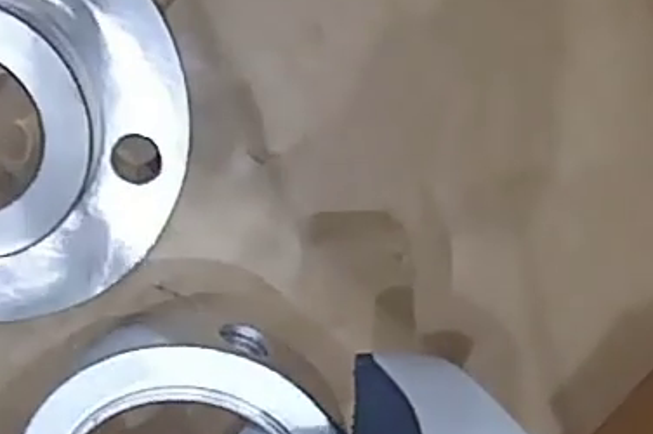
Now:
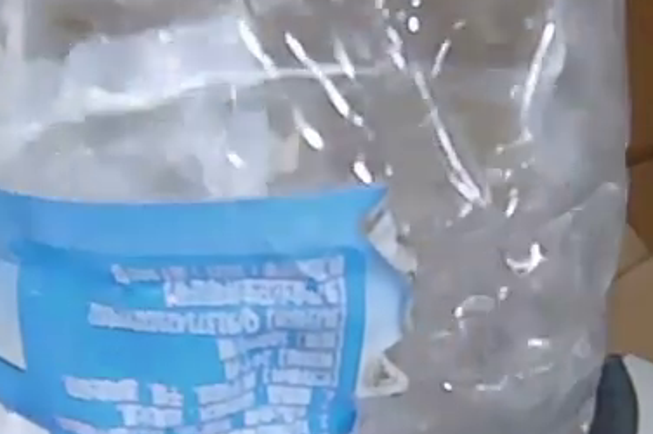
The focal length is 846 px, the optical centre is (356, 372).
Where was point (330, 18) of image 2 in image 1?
out of view
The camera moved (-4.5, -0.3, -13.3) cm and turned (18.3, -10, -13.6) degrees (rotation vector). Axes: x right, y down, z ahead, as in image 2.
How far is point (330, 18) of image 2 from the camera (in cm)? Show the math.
In image 1: out of view, so can't triangulate
Estimated depth ≈ 7.7 cm
